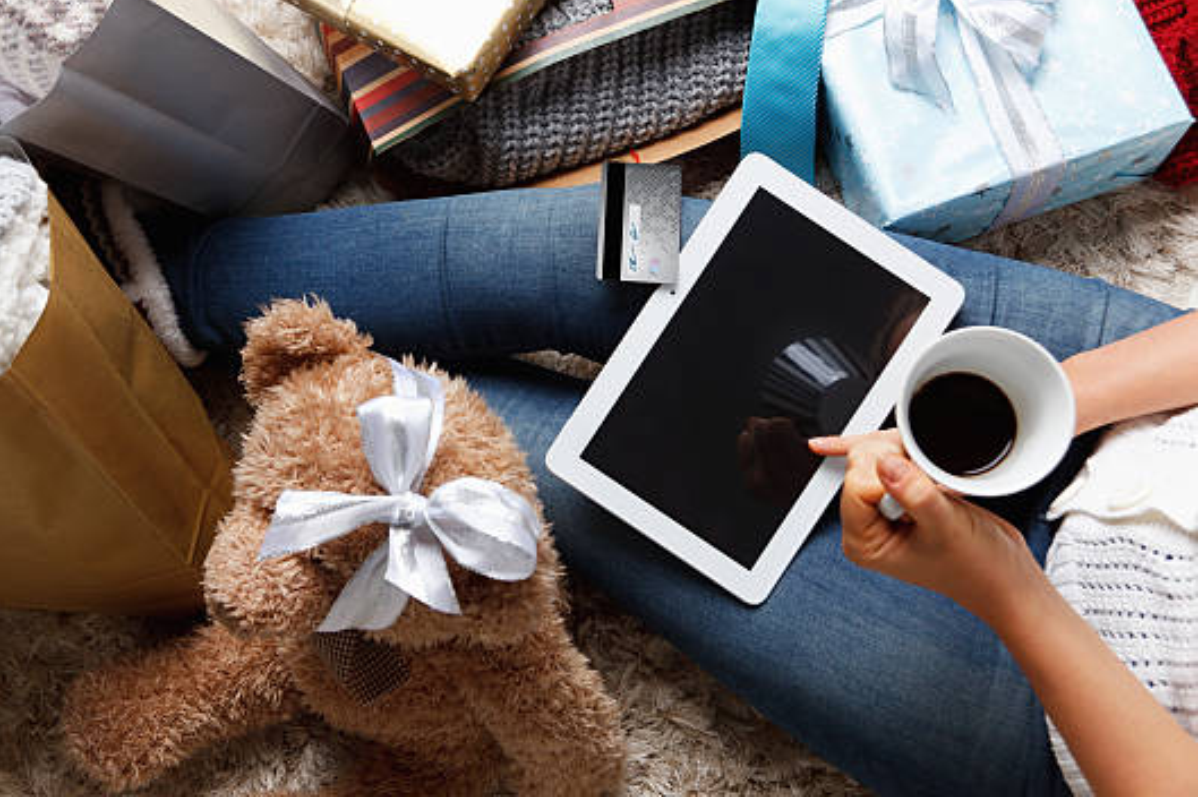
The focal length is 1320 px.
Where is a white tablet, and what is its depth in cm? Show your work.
Position in the image: (752, 379)
Endpoints: (648, 533), (861, 220)
Size in pixels = √((861 - 648)² + (533 - 220)²) = 379 px
True size ≈ 25.1 cm
Depth = focal length · true size / size in pixels = 1320 · 25.1 / 379 = 87.4 cm
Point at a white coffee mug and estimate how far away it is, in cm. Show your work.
Position in the image: (1022, 392)
Endpoints: (893, 519), (1045, 352)
Size in pixels = √((1045 - 893)² + (519 - 352)²) = 226 px
True size ≈ 11.8 cm
Depth = focal length · true size / size in pixels = 1320 · 11.8 / 226 = 68.9 cm
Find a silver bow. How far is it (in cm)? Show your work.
Position in the image: (408, 517)
Endpoints: (270, 521), (533, 510)
Size in pixels = √((533 - 270)² + (521 - 510)²) = 263 px
True size ≈ 14.4 cm
Depth = focal length · true size / size in pixels = 1320 · 14.4 / 263 = 72.3 cm
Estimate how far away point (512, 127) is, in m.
0.97
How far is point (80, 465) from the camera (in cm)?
77.9
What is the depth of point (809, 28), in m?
0.94
